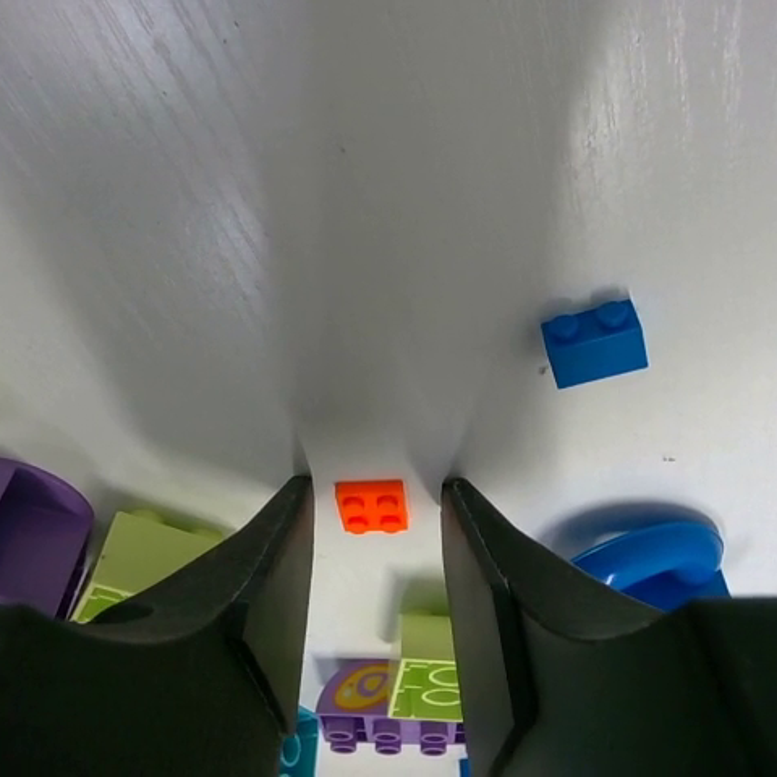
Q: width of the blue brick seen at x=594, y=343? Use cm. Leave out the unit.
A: 1.6
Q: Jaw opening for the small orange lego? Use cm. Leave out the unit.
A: 1.6
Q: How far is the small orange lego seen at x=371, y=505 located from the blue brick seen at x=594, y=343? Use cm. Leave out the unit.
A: 6.8
